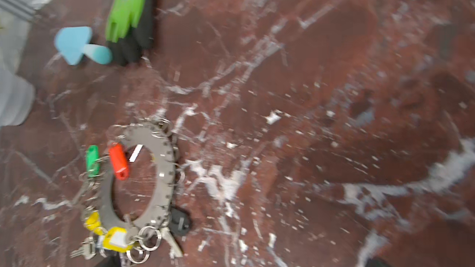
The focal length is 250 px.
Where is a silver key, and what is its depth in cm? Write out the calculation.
Position in the image: (166, 233)
Edge pixels: (161, 227), (180, 257)
Size in pixels = √((180 − 161)² + (257 − 227)²) = 36 px
Physical size ≈ 3.5 cm
Depth = focal length × physical size / size in pixels = 250 × 3.5 / 36 = 24.3 cm
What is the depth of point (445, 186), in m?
0.159
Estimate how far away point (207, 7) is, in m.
0.321
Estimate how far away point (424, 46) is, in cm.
18.4
